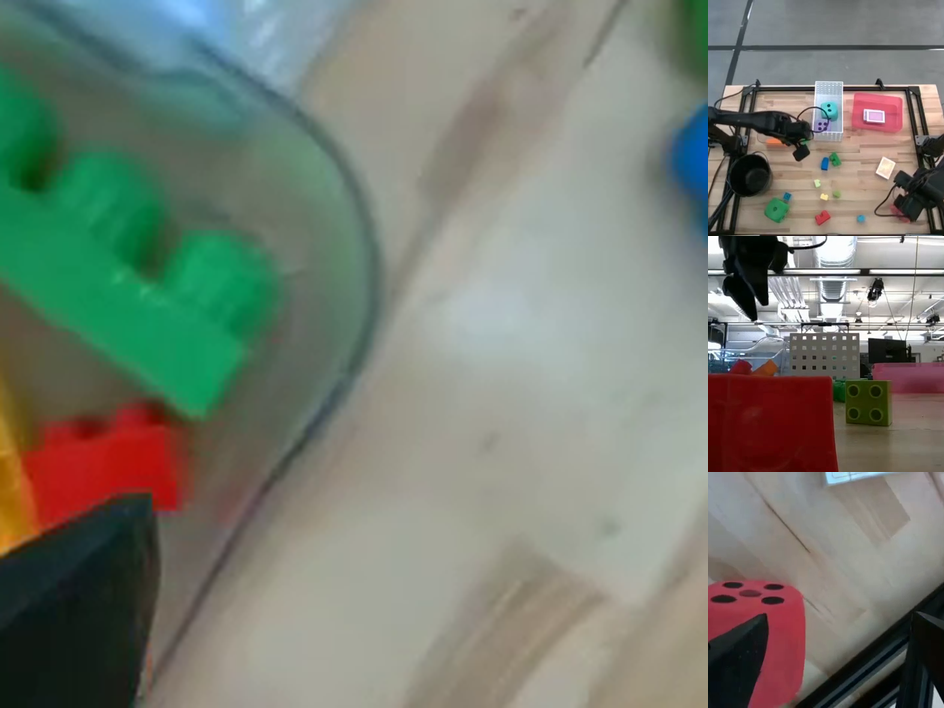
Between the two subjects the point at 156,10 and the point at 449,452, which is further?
the point at 449,452

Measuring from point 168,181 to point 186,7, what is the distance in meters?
0.10

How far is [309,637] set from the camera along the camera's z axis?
253 mm

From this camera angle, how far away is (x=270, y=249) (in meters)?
0.25

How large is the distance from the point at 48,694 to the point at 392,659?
0.607ft

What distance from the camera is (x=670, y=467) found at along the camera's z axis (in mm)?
257

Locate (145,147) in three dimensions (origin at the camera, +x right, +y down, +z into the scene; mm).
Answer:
(-53, -52, 247)

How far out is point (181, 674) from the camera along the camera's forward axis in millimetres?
252

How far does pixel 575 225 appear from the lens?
254mm

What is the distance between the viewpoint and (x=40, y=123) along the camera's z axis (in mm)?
227

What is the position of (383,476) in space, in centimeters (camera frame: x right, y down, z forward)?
(0.8, 3.2, 25.3)

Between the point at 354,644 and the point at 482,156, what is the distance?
13.2 cm

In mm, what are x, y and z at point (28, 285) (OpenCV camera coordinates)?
(-71, -15, 214)

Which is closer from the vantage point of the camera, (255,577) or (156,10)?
(156,10)

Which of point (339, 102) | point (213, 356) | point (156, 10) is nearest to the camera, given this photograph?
point (156, 10)

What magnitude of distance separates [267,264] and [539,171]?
7.7 centimetres

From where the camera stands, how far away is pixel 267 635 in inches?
9.95

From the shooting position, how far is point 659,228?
10.03 inches

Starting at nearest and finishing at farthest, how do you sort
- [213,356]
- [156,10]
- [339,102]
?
[156,10], [213,356], [339,102]

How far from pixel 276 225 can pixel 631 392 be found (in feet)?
0.34

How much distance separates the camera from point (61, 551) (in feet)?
0.29

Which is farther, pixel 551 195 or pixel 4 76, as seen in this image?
pixel 551 195

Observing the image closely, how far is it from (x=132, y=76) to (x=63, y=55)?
0.058 feet
